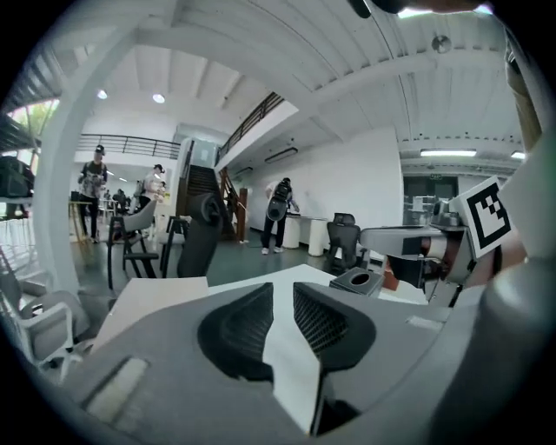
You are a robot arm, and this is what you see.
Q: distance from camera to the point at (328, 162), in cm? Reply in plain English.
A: Looking through the camera, the point at (328, 162) is about 266.5 cm away.
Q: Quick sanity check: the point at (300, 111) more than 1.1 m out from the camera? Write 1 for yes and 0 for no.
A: 1
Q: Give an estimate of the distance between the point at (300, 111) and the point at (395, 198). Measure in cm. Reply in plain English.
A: The real-world distance between the point at (300, 111) and the point at (395, 198) is approximately 203.4 cm.
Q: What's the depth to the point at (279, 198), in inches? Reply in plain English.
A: Along the camera's viewing axis, the point at (279, 198) is 92.6 in out.
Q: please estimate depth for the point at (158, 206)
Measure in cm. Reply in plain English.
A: From the viewpoint of this photo, the point at (158, 206) is 194.6 cm away.
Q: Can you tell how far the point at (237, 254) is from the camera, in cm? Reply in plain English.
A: Along the camera's viewing axis, the point at (237, 254) is 223.2 cm out.
